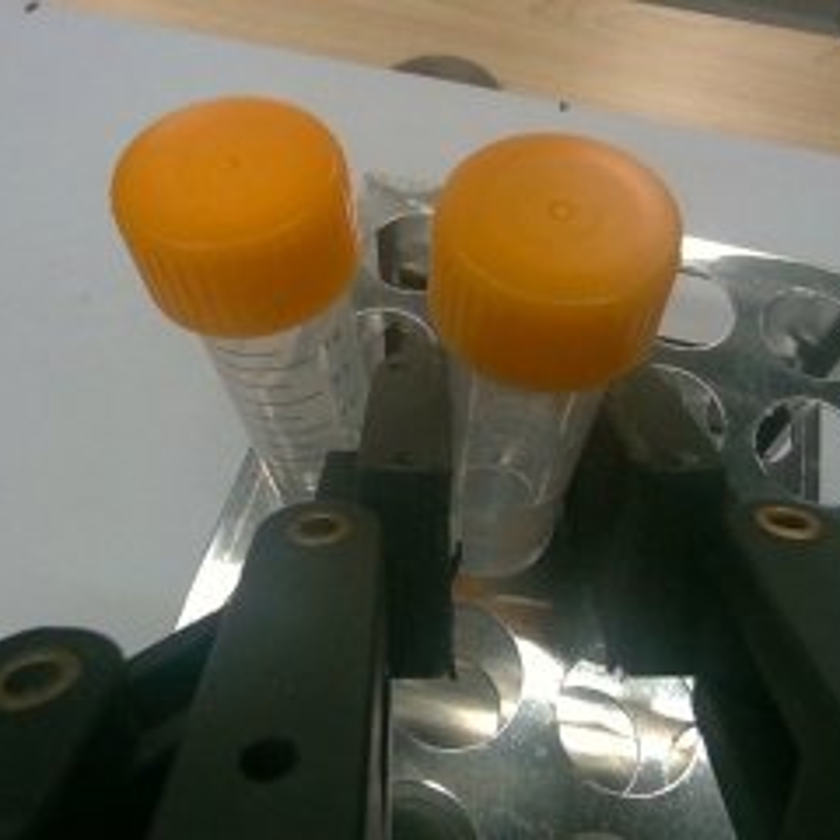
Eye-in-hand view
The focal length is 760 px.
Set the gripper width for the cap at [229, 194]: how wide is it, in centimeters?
2.0 cm
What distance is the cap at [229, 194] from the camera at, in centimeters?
6.5 cm
